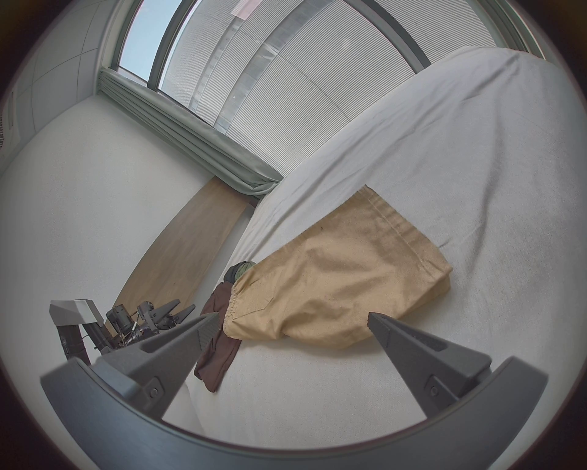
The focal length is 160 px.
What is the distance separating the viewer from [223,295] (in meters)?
0.53

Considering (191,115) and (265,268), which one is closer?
(265,268)

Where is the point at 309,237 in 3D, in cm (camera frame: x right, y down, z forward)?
(4.0, 0.6, 37.2)

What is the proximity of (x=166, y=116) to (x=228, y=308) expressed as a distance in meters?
1.53

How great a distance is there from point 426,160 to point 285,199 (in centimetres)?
65.3

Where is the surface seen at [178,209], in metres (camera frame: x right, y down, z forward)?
(-0.834, -0.191, 0.997)

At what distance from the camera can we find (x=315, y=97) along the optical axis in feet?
2.78

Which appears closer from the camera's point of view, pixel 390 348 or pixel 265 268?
pixel 390 348

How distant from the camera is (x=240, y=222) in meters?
1.29

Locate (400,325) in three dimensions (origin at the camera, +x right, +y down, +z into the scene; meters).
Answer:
(0.056, 0.046, 0.066)

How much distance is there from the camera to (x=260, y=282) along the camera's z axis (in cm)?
40.8

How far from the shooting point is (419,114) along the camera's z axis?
29.5cm

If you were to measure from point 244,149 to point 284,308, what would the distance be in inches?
49.91

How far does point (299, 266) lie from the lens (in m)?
0.32

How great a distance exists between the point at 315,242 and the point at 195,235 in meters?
0.96

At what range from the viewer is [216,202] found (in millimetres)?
1184

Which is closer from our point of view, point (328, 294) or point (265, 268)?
point (328, 294)

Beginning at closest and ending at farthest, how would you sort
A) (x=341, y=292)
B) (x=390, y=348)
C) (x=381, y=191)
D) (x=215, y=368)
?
(x=390, y=348), (x=341, y=292), (x=381, y=191), (x=215, y=368)

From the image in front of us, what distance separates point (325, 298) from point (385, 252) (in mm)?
104

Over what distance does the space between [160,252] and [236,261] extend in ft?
1.69

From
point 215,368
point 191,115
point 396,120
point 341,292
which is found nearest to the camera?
point 341,292

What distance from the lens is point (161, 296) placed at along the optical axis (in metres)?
0.71

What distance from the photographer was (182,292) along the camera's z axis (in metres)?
0.79
